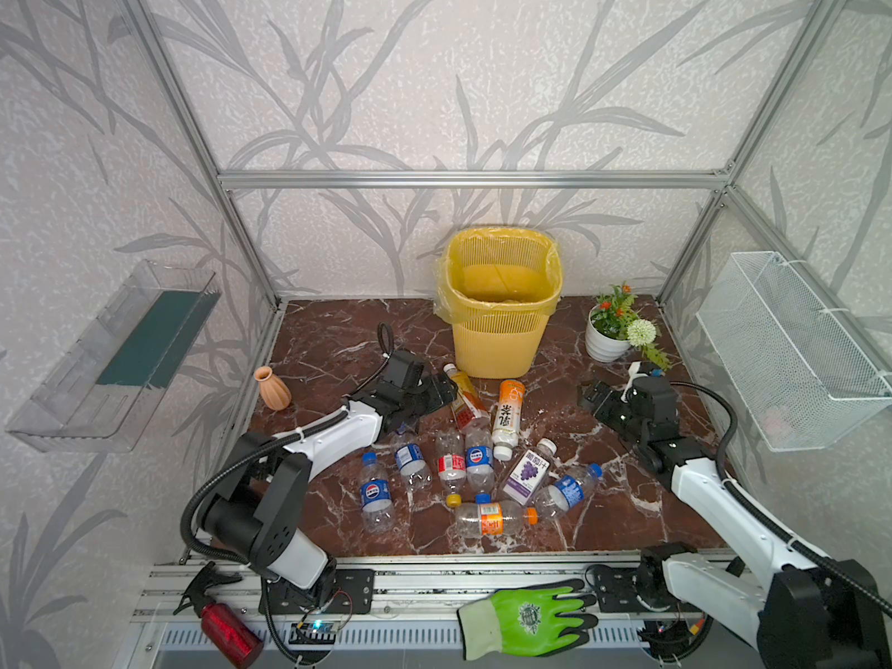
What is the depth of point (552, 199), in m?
1.033
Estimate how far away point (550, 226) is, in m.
1.090
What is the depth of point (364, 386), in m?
0.721
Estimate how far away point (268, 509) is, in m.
0.445
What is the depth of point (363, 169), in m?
0.965
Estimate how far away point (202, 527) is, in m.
0.461
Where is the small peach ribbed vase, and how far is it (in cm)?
(274, 392), 93.7 cm
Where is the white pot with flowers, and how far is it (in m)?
(613, 328), 1.055 m
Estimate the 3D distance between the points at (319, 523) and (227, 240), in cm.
72.3
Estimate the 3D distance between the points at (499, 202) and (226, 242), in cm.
69.4
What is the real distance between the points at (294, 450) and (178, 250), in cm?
62.2
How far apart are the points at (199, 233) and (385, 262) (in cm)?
45.5
